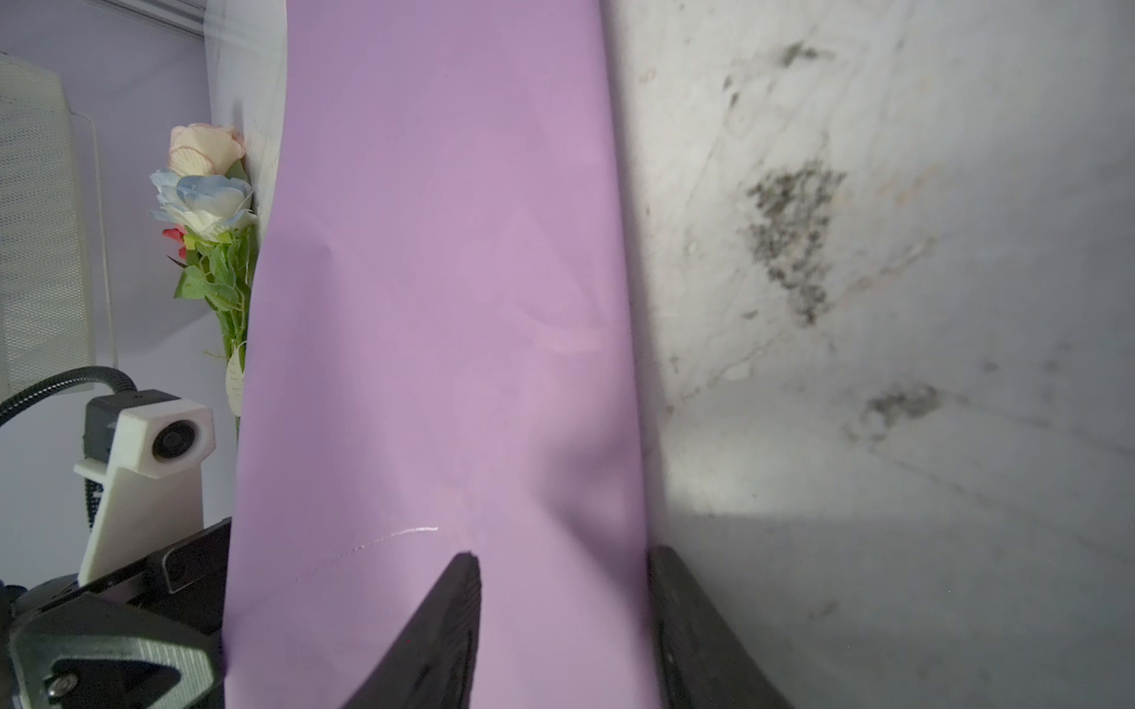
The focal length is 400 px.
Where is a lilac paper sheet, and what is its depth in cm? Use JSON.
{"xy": [439, 426], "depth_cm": 14.5}
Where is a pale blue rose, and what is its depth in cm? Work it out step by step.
Pixel: (207, 202)
Edges: (199, 237), (205, 176)
Apparent span = √((205 − 199)² + (237 − 176)²) = 61 px
Physical span ≈ 5.4 cm
Depth = focal length × physical span ÷ apparent span = 400 × 5.4 ÷ 61 = 35.4 cm
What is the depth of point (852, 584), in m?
0.070
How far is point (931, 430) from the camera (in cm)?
6.2
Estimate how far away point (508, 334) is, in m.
0.117
